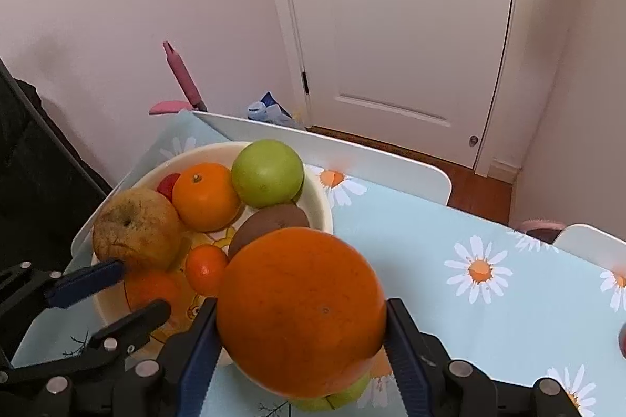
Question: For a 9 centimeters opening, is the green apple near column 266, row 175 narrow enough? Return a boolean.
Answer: true

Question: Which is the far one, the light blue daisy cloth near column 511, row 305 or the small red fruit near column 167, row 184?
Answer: the small red fruit

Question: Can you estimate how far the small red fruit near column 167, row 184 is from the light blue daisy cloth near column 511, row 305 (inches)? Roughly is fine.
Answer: 12 inches

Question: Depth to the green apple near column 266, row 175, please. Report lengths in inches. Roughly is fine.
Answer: 9 inches

